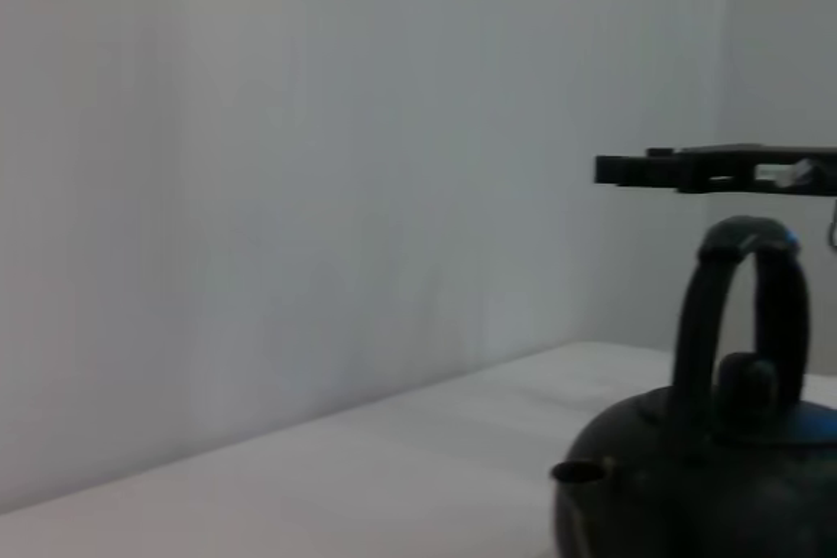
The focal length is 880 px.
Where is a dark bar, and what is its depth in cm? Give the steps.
Pixel: (714, 171)
Endpoints: (715, 192), (716, 147)
Apparent size = sqrt((716 - 715)**2 + (192 - 147)**2) = 45 px
Physical size ~ 2.2 cm
Depth = focal length * physical size / apparent size = 880 * 2.2 / 45 = 43.0 cm
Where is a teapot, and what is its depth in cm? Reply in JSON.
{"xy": [700, 500], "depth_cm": 29.1}
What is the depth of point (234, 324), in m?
0.55
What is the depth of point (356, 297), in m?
0.62
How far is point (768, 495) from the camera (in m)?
0.29
